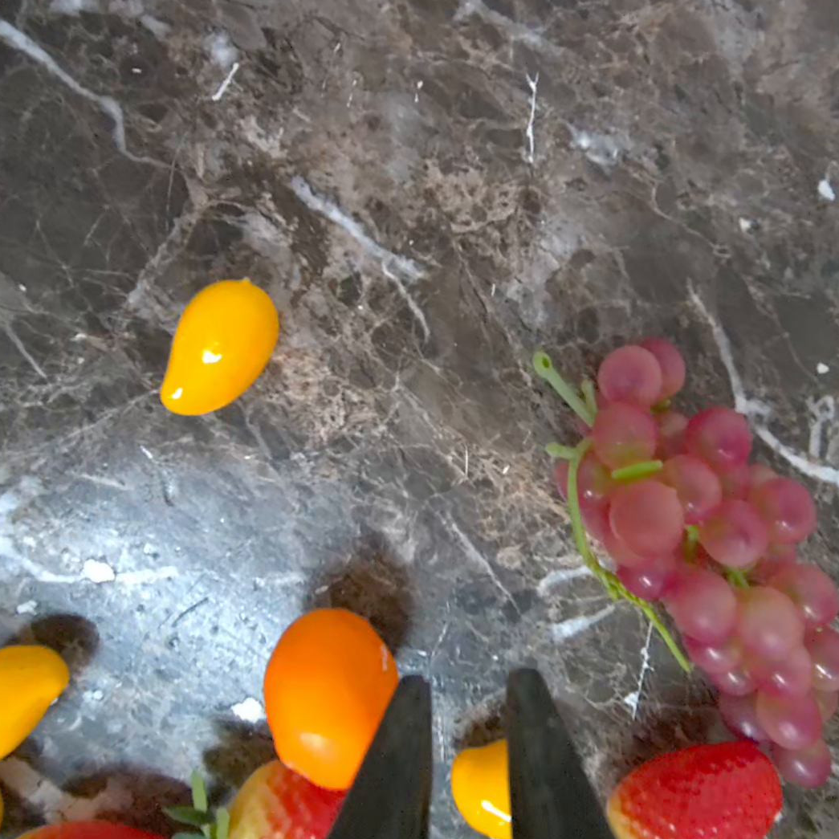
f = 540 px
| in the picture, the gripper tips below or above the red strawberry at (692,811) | above |
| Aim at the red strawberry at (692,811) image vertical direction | down |
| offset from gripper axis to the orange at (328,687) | left by 36 millimetres, down by 42 millimetres |
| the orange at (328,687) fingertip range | 65 millimetres |
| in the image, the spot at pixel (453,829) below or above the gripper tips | below |
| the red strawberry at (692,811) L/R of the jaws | right |
